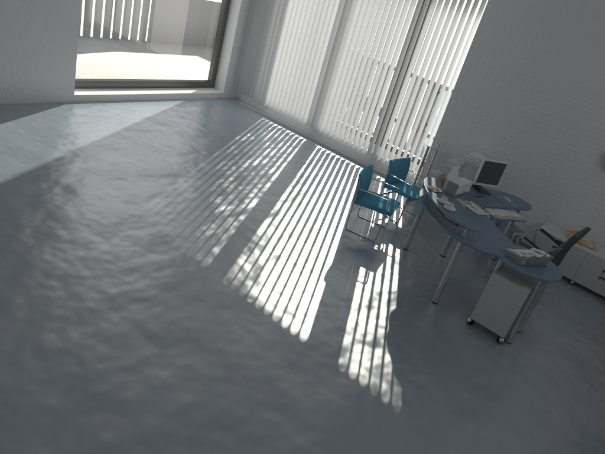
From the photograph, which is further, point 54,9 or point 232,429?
point 54,9

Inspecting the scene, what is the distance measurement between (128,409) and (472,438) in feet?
7.79

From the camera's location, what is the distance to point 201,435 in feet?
10.4

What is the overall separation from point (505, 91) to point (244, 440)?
5.77m

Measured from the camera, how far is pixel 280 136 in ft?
28.7

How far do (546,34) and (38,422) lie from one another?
678cm

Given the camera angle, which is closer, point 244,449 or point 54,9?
point 244,449

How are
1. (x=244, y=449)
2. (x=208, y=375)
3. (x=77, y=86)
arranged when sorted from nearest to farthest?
1. (x=244, y=449)
2. (x=208, y=375)
3. (x=77, y=86)

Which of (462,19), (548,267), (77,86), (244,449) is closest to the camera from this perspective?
(244,449)

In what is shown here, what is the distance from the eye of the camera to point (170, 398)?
334 centimetres

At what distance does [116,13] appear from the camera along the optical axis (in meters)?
7.84

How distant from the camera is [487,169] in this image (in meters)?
6.20

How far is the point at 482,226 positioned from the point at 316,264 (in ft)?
5.72

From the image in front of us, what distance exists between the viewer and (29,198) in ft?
16.4

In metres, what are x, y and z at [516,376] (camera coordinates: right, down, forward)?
(1.85, 1.30, 4.53)

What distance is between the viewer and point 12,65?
22.1 feet

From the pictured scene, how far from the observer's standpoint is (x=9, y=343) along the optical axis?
340 centimetres

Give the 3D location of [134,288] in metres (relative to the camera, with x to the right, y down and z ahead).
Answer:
(-1.35, 0.50, 4.22)

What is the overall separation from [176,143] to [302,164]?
6.10 ft

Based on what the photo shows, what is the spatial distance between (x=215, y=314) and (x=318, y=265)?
56.5 inches

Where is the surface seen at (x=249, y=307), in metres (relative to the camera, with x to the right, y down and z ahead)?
(-0.45, 0.68, 4.40)

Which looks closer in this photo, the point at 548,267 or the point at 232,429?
the point at 232,429

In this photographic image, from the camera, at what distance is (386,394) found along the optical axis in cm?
391
